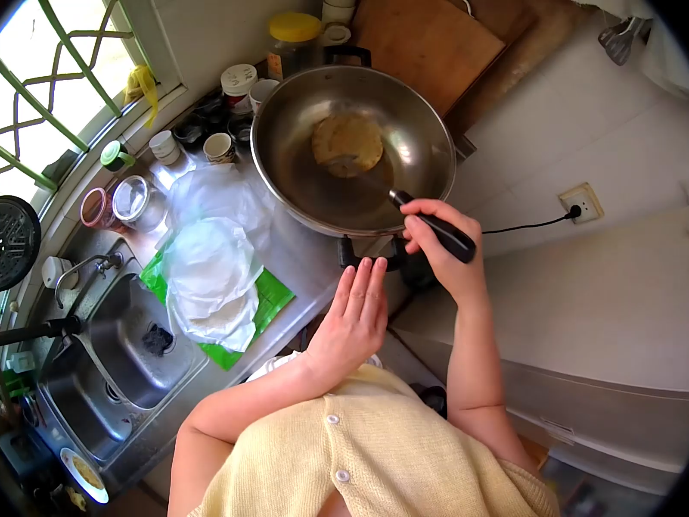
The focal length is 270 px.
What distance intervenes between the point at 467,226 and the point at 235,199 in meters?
0.48

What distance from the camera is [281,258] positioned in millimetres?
555

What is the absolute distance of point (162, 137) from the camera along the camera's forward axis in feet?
1.51

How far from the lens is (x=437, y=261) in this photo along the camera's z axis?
10.38 inches

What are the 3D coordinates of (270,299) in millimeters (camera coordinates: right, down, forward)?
(-152, 84, 528)

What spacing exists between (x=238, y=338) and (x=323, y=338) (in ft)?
0.92

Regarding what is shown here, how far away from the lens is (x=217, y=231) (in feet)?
1.63

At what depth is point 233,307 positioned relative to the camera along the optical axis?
1.660 ft

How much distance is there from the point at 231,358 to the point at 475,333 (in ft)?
1.51

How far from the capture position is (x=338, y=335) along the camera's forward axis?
291 mm

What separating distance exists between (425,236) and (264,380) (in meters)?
0.25

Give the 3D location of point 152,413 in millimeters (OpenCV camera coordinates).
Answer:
(-468, 382, 440)

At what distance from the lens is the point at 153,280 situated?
1.540ft

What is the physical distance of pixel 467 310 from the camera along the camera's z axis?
10.95 inches

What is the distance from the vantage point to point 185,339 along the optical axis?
0.63 metres

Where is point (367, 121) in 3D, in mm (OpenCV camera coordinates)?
(52, -296, 519)

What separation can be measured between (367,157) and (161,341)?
29.82 inches
